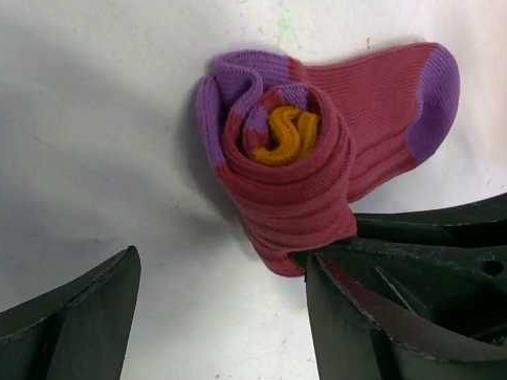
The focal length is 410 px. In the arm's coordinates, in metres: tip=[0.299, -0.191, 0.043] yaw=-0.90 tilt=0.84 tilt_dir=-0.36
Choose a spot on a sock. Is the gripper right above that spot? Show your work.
Sock: pixel (304, 138)
Spot straight below the gripper: (168, 226)
Offset right in the image: about 0.042 m
Offset up in the image: about 0.037 m
Image right, in the arm's axes = (cos(yaw), sin(yaw)) = (cos(-0.90), sin(-0.90)) = (0.622, -0.783)
Image up, in the arm's axes = (-sin(yaw), cos(yaw)) = (0.783, 0.622)
Move = offset right * image right + offset up * image up = 0.042 * (0.622, -0.783) + 0.037 * (0.783, 0.622) = (0.055, -0.010) m
Target = tip + move = (0.299, -0.191) + (0.055, -0.010) = (0.354, -0.201) m
Length of the move = sqrt(0.055^2 + (-0.010)^2) = 0.056 m
Lined up (within 0.02 m)? 0.056 >= 0.02, so no
